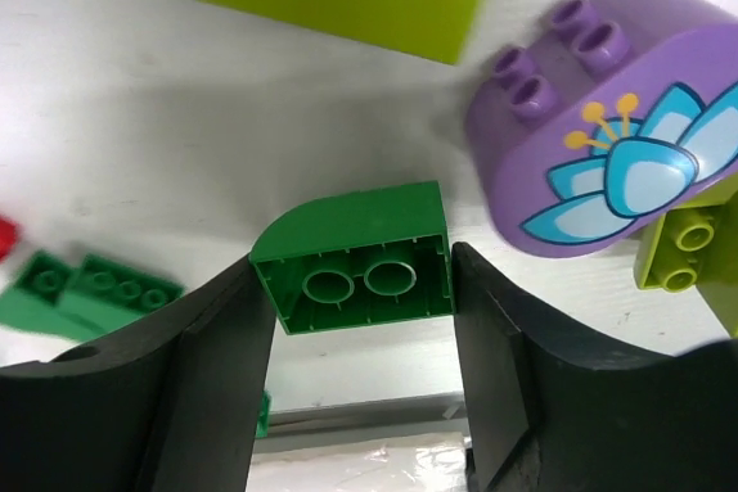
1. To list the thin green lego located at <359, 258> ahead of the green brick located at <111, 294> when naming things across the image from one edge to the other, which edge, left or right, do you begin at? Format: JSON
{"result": "right"}
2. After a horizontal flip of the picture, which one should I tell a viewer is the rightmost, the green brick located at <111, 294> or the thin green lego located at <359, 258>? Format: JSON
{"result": "the green brick"}
